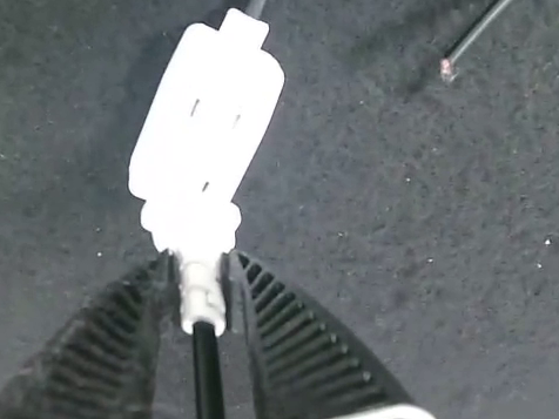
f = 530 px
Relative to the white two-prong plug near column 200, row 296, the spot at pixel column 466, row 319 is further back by 9.9 centimeters.
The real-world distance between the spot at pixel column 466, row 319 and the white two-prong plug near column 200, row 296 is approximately 13.8 centimeters.
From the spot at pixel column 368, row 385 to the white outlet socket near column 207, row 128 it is 7.8 centimeters.
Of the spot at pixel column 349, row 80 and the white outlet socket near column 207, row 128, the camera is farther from the spot at pixel column 349, row 80.
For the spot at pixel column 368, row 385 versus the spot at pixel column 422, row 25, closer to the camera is the spot at pixel column 368, row 385.
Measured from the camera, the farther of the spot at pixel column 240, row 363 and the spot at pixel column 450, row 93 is the spot at pixel column 240, row 363.
